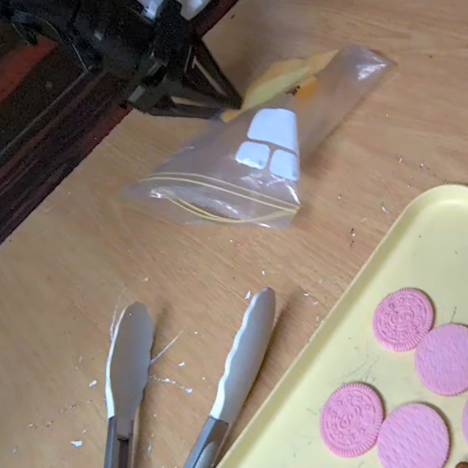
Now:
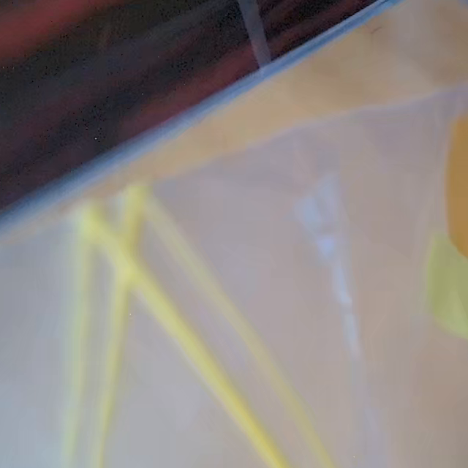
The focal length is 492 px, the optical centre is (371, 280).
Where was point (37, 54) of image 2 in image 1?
[9, 106]
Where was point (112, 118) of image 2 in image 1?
[71, 138]
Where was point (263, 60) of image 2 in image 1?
hidden
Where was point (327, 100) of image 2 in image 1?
hidden
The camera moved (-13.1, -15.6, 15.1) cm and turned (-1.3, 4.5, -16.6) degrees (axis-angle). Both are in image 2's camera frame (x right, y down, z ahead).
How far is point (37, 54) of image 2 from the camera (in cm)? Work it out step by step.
Match in image 1: (9, 106)
Lens distortion: small, but non-square pixels can throw off triangulation
Depth by eye ≈ 38.7 cm
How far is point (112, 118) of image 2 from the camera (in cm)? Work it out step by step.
Match in image 1: (71, 138)
Lens distortion: small, but non-square pixels can throw off triangulation
Depth by eye ≈ 44.2 cm
